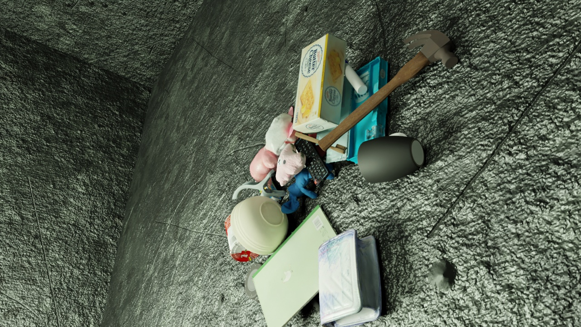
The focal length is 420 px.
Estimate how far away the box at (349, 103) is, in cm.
93.6
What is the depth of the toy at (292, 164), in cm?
97.8
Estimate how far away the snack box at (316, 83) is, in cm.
95.2
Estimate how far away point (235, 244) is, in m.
1.12
